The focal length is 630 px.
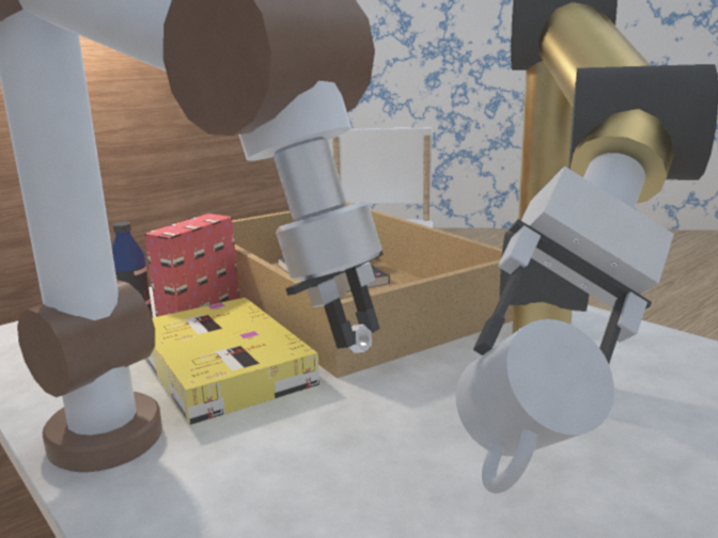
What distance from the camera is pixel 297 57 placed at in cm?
42.2

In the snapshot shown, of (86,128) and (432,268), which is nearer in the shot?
(86,128)

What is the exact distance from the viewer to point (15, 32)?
0.616 m

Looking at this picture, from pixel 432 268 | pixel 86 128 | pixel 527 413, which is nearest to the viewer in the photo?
pixel 527 413

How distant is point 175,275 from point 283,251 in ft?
2.166

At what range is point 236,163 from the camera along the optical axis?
5.503 ft

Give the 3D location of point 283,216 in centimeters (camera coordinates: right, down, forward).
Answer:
(-18.1, -12.7, 150.1)

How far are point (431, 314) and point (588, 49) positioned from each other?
0.508 meters

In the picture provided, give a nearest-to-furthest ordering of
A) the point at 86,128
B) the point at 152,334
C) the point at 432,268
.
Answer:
the point at 86,128 → the point at 152,334 → the point at 432,268

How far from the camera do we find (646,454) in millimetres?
763

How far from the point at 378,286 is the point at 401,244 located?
13.3 cm

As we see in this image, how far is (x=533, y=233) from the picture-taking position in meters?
0.489

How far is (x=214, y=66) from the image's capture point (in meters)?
0.433

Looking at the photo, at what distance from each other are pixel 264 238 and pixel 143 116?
0.409m

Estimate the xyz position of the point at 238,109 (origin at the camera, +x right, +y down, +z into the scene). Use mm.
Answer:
(-83, -110, 431)

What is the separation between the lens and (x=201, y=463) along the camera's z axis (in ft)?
2.491

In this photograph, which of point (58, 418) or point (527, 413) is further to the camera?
point (58, 418)

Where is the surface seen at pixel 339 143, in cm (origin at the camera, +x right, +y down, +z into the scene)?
(-8.4, -53.0, 264.7)

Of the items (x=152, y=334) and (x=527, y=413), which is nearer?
(x=527, y=413)

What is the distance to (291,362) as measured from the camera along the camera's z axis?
35.48 inches

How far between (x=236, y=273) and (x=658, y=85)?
85.8 cm

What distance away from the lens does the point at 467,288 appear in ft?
3.499

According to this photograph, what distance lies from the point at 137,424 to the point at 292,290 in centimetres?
44.1
